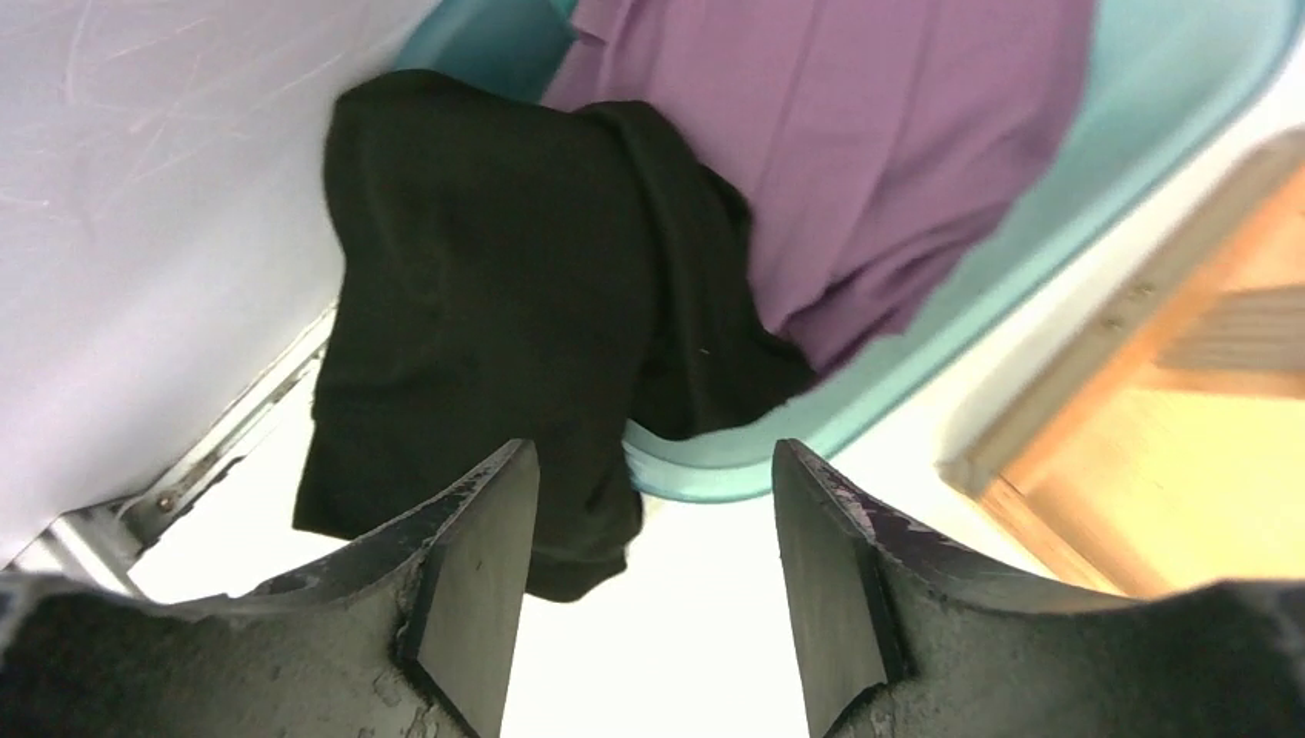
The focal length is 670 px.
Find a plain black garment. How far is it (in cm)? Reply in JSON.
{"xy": [545, 319], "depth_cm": 27.6}
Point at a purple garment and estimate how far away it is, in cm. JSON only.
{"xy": [876, 111], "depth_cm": 28.6}
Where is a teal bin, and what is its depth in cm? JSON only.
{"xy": [1188, 54], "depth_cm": 28.9}
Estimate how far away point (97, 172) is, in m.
0.23
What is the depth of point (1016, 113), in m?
0.29
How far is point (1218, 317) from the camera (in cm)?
27.4
